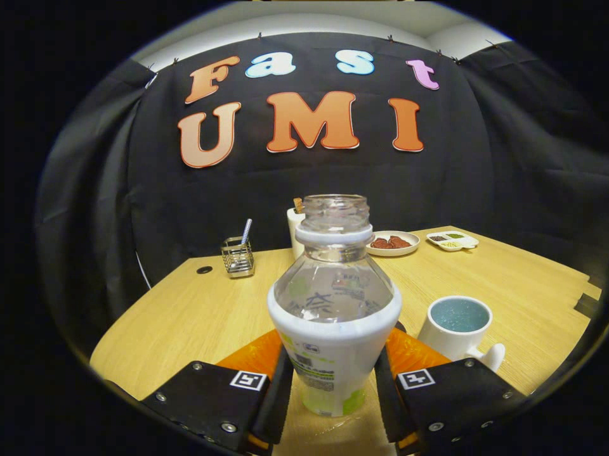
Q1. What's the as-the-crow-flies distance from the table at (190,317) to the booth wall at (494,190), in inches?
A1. Looks like 53.9 in.

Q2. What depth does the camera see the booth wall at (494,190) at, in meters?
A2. The booth wall at (494,190) sits about 0.750 m away.

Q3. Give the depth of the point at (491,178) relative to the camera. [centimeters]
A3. Its depth is about 74.2 cm.

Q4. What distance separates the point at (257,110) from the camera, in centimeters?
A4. I'd estimate 64.2 cm.

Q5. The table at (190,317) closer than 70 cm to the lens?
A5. yep

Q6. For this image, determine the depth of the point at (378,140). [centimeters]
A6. Depth: 69.1 cm.

